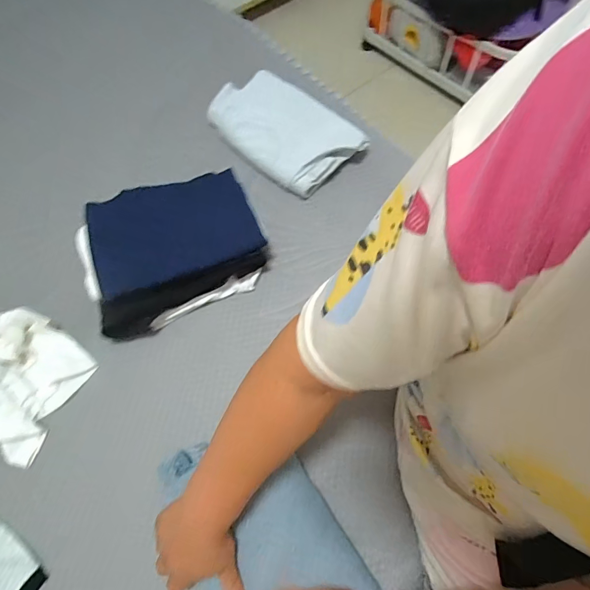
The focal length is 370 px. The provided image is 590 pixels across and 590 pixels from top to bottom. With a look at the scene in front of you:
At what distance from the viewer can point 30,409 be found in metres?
0.527

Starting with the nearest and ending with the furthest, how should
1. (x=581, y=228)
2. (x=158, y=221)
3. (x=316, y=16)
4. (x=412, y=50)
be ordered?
1. (x=581, y=228)
2. (x=158, y=221)
3. (x=412, y=50)
4. (x=316, y=16)

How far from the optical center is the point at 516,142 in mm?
130

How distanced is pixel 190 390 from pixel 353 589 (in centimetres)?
39.6

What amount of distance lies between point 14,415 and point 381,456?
1.676 ft

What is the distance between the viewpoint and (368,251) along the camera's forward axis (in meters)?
0.219

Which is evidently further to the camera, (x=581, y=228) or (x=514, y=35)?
(x=514, y=35)

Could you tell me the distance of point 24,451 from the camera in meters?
0.511

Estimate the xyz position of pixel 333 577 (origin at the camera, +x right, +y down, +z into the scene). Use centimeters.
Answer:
(4.3, 31.9, 41.7)

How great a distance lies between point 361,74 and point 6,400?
5.963 feet

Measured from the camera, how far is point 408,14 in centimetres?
129.0

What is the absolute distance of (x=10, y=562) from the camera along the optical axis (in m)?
0.468

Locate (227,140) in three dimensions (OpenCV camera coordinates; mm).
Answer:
(-131, -301, 720)

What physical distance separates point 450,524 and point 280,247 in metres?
0.450

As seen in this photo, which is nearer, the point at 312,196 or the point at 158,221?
the point at 158,221

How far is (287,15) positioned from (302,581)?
2.036m

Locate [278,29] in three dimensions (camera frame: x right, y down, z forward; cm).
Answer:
(-7.5, -123.9, 172.4)

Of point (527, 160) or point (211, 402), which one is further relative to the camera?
point (211, 402)

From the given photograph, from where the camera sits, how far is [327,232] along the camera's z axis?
0.651 meters

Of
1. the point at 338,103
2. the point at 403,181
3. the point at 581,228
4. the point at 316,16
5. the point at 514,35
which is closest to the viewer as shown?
the point at 581,228

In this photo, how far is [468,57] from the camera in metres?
1.265

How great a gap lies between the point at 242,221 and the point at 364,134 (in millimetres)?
292

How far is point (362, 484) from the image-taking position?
1.626 feet
